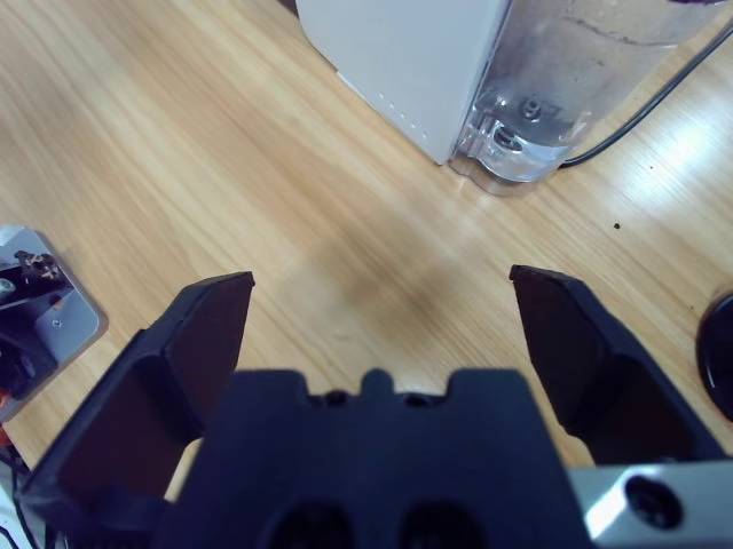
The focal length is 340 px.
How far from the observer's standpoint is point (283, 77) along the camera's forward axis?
0.291m

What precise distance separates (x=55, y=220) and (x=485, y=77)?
1.093 ft

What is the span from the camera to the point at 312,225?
0.876 ft

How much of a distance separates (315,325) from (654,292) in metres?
0.262

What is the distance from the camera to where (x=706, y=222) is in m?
0.271

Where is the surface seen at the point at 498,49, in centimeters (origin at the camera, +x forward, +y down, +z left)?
(17.2, -12.3, -6.2)

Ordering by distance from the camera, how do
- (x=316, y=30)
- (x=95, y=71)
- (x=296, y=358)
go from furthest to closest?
(x=95, y=71) → (x=316, y=30) → (x=296, y=358)

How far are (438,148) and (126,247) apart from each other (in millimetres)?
252

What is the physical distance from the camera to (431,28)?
0.591 ft

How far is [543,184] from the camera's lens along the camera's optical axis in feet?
0.905

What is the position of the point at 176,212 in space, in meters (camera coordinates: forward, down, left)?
(0.268, -0.062, 0.157)

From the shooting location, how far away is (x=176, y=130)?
0.921ft

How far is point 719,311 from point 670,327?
1.51 inches

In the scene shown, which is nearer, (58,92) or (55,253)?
(55,253)

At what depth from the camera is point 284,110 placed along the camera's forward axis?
0.936 feet

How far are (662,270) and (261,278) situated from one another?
0.312 metres

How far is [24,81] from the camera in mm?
290

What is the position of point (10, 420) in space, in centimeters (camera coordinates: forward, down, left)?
(23.9, 9.5, 26.9)

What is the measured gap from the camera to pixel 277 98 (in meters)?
0.287

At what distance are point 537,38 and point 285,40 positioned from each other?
9.32 inches

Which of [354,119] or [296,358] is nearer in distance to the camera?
[296,358]

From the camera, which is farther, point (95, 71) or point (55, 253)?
point (95, 71)

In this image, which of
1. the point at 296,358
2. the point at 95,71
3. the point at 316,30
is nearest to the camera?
the point at 296,358
